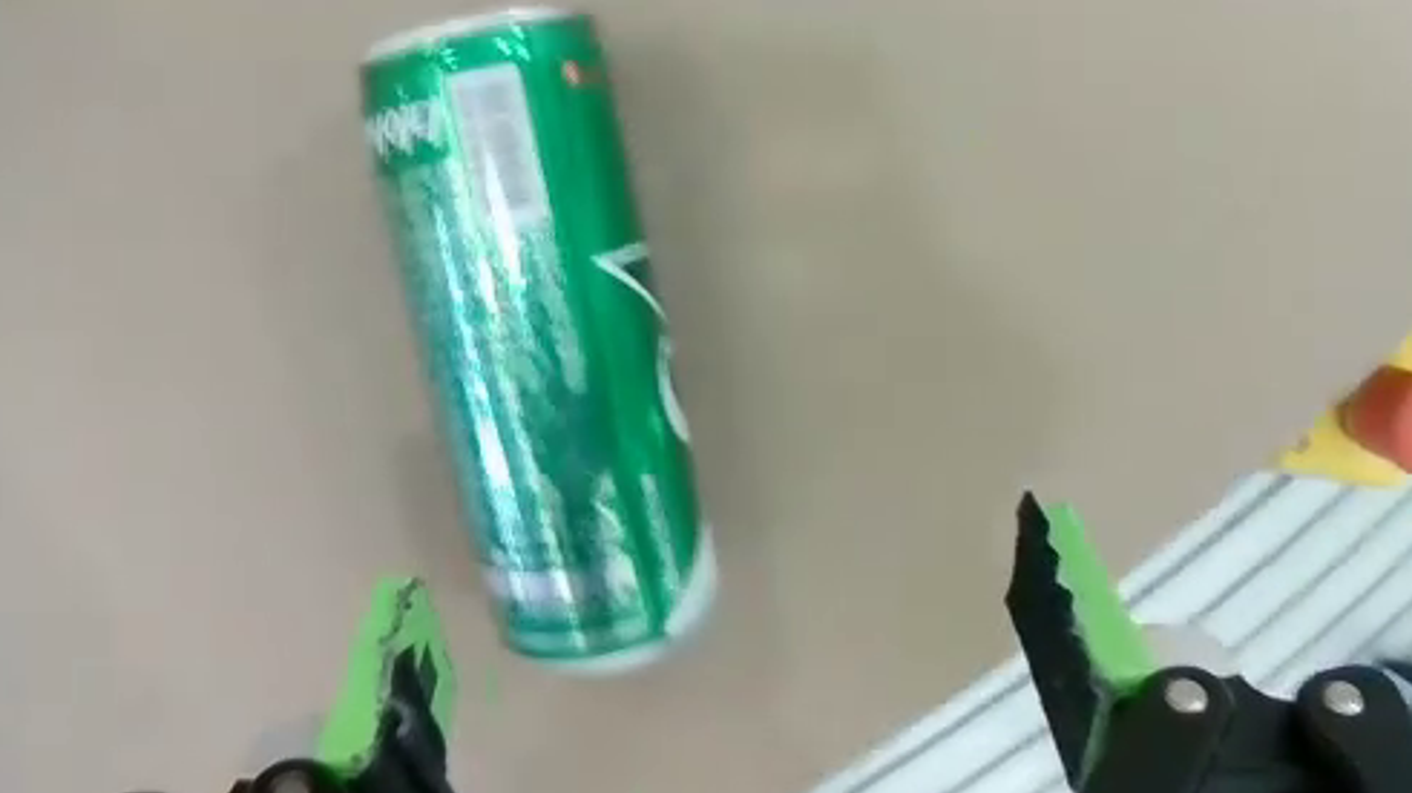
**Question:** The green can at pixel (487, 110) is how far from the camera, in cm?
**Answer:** 19.1 centimeters, roughly.

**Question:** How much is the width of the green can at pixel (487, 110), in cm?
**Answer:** Looks like 4.8 centimeters.

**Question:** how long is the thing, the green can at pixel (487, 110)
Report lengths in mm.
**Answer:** I'd put the green can at pixel (487, 110) at 134 millimeters.

